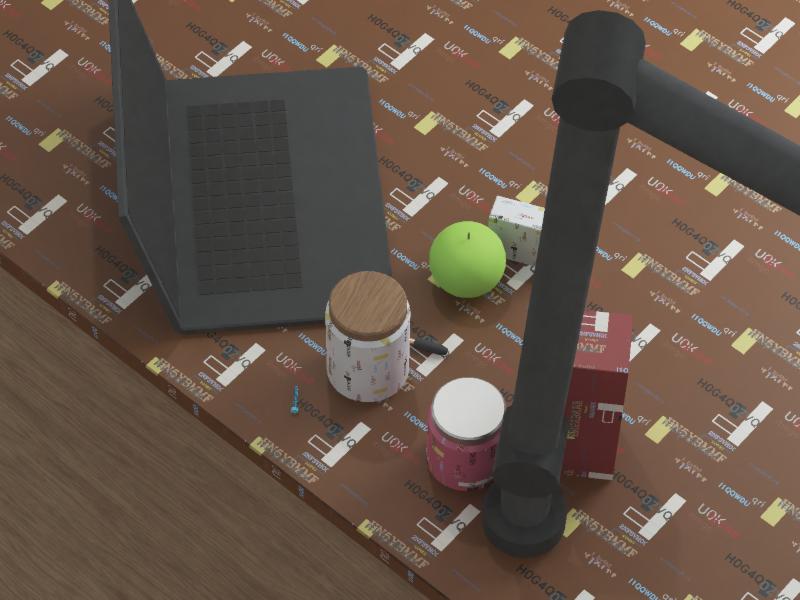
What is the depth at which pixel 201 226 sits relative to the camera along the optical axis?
9.316 feet

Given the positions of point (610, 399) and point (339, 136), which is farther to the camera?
point (339, 136)

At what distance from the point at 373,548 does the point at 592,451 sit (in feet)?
0.80

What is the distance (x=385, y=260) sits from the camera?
9.242ft

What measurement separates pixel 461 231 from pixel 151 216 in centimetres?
33.1

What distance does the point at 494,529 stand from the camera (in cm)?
260.1

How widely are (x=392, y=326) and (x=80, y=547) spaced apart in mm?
1040

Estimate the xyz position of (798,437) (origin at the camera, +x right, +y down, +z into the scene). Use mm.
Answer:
(418, 144, 2706)

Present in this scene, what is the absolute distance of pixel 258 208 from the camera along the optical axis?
285.5cm

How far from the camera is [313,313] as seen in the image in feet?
9.11

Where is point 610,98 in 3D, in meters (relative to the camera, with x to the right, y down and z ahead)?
(0.165, -0.158, 2.020)

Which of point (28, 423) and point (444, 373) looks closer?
point (444, 373)

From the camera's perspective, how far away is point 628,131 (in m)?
2.94

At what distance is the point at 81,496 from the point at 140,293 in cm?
83.1

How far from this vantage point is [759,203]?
2.88m

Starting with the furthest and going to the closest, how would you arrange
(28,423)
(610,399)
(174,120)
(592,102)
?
(28,423)
(174,120)
(610,399)
(592,102)

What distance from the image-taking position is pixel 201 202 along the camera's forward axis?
9.378ft

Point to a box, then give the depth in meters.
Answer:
(597, 394), 2.545 meters
